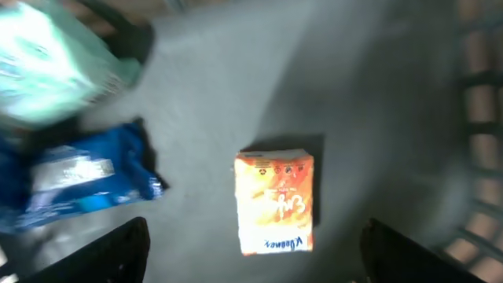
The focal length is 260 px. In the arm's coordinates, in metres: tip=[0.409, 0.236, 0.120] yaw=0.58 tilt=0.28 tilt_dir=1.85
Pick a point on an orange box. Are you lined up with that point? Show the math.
Orange box: at (274, 202)
Where the gripper would land: (242, 171)
Offset right in the picture ≈ 0.022 m
Offset up in the picture ≈ -0.020 m
Picture right, in the arm's axes = (cos(yaw), sin(yaw)) = (cos(0.58), sin(0.58)) = (0.836, 0.548)
Picture up, in the arm's axes = (-sin(yaw), cos(yaw)) = (-0.548, 0.836)
Move = offset right × picture right + offset up × picture up = 0.022 × (0.836, 0.548) + (-0.020) × (-0.548, 0.836) = (0.029, -0.005) m
New position = tip + move = (0.409, 0.236) + (0.029, -0.005) = (0.438, 0.231) m
Distance to move = √(0.029² + (-0.005)²) = 0.029 m
Lined up (within 0.02 m)? 0.029 ≥ 0.02, so no
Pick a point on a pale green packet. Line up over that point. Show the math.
Pale green packet: at (54, 67)
Where the gripper would land: (242, 171)
Offset right in the picture ≈ -0.096 m
Offset up in the picture ≈ 0.064 m
Picture right, in the arm's axes = (cos(yaw), sin(yaw)) = (cos(0.58), sin(0.58)) = (0.836, 0.548)
Picture up, in the arm's axes = (-sin(yaw), cos(yaw)) = (-0.548, 0.836)
Move = offset right × picture right + offset up × picture up = -0.096 × (0.836, 0.548) + 0.064 × (-0.548, 0.836) = (-0.115, 0.001) m
New position = tip + move = (0.409, 0.236) + (-0.115, 0.001) = (0.294, 0.237) m
Distance to move = √((-0.115)² + 0.001²) = 0.115 m
Lined up to begin with (within 0.02 m)? 0.115 ≥ 0.02, so no
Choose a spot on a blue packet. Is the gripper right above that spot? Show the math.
Blue packet: at (78, 185)
Where the gripper would land: (242, 171)
Offset right in the picture ≈ -0.108 m
Offset up in the picture ≈ -0.009 m
Picture right, in the arm's axes = (cos(yaw), sin(yaw)) = (cos(0.58), sin(0.58)) = (0.836, 0.548)
Picture up, in the arm's axes = (-sin(yaw), cos(yaw)) = (-0.548, 0.836)
Move = offset right × picture right + offset up × picture up = -0.108 × (0.836, 0.548) + (-0.009) × (-0.548, 0.836) = (-0.085, -0.067) m
New position = tip + move = (0.409, 0.236) + (-0.085, -0.067) = (0.324, 0.169) m
Distance to move = √((-0.085)² + (-0.067)²) = 0.108 m
Lined up (within 0.02 m)? 0.108 ≥ 0.02, so no
